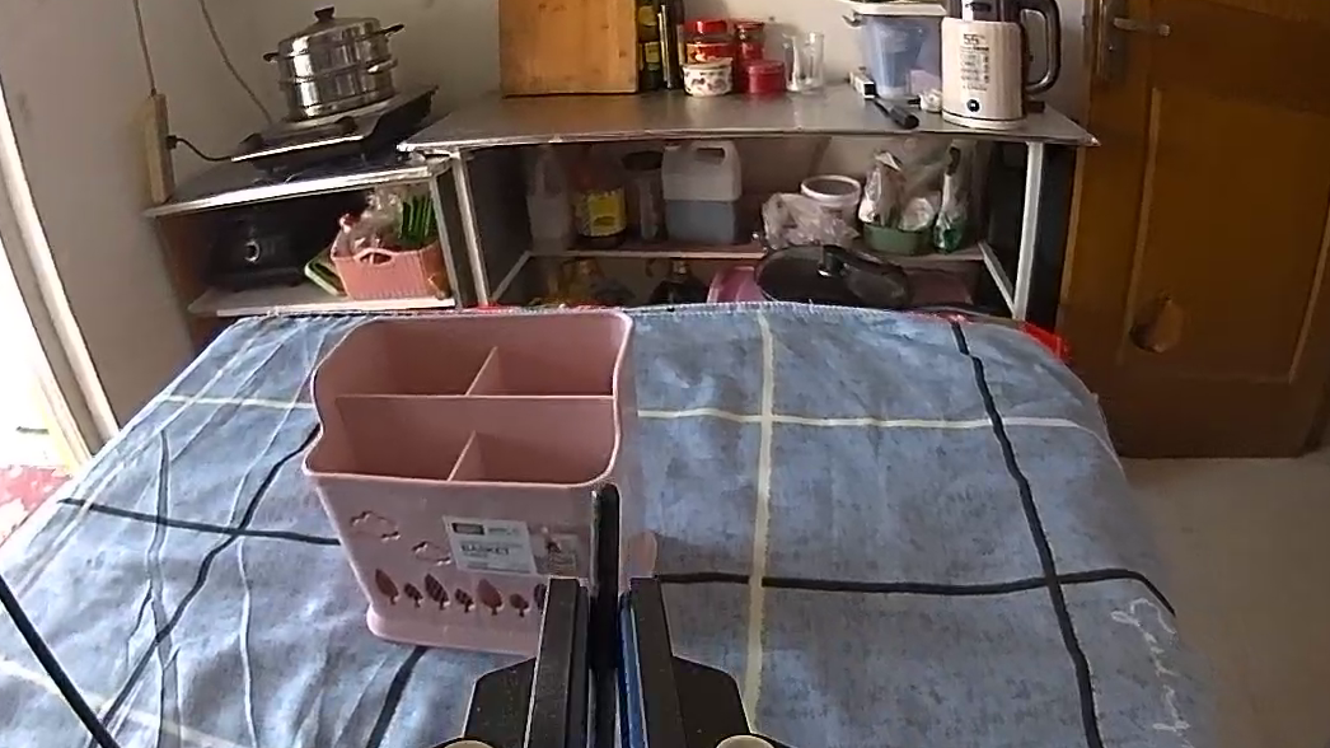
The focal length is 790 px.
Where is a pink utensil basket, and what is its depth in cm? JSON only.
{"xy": [468, 440], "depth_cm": 36.3}
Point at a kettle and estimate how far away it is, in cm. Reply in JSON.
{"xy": [991, 84], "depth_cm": 104.8}
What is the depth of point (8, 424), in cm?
206.5
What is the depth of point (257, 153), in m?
1.392
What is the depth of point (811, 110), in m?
1.282
